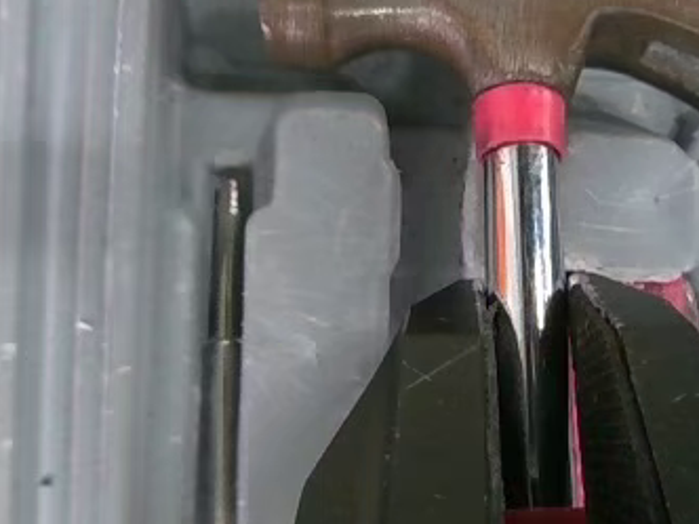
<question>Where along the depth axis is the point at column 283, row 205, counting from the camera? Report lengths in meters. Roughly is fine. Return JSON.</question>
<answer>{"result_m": 0.12}</answer>
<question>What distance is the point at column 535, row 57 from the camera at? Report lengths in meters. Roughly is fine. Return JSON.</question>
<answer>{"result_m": 0.10}</answer>
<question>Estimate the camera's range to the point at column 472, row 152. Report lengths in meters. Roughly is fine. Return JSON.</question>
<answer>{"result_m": 0.11}</answer>
